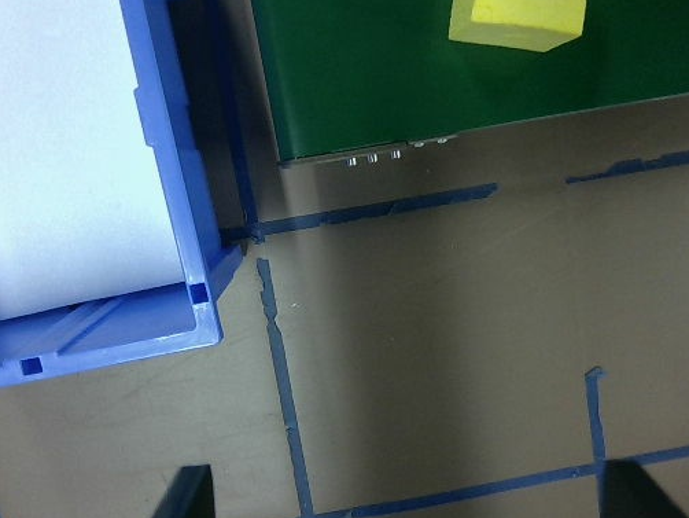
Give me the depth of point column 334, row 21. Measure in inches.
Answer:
About 15.0 inches
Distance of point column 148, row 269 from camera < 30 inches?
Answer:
Yes
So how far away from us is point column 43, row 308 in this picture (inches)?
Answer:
About 17.4 inches
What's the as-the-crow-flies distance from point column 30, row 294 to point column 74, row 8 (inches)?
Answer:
About 7.6 inches
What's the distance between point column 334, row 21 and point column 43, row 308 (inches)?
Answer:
About 10.8 inches
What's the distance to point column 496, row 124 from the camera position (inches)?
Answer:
About 15.5 inches
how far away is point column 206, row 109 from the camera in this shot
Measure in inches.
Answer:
About 18.0 inches
